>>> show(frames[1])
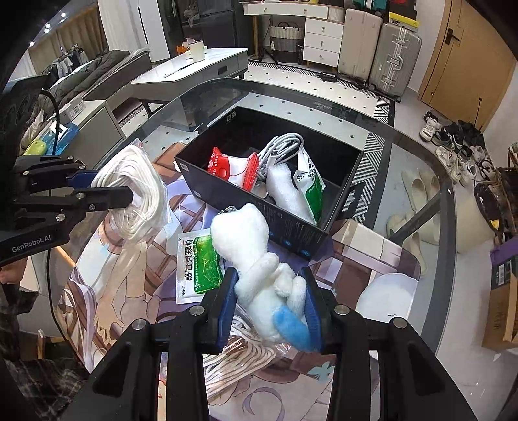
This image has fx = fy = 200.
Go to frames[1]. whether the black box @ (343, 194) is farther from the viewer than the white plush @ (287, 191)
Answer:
no
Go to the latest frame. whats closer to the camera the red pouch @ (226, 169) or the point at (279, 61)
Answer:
the red pouch @ (226, 169)
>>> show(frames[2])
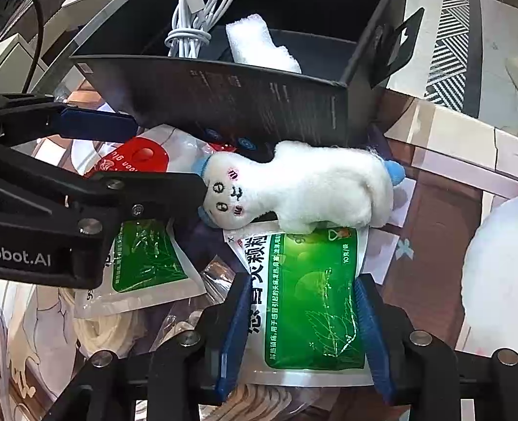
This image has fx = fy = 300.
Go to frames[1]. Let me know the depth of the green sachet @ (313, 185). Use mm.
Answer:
185 mm
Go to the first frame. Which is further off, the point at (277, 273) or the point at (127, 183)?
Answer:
the point at (127, 183)
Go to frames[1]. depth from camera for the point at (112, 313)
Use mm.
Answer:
173 mm
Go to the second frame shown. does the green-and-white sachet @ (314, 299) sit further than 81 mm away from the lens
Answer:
yes
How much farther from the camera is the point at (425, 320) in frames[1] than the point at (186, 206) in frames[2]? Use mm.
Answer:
49 mm
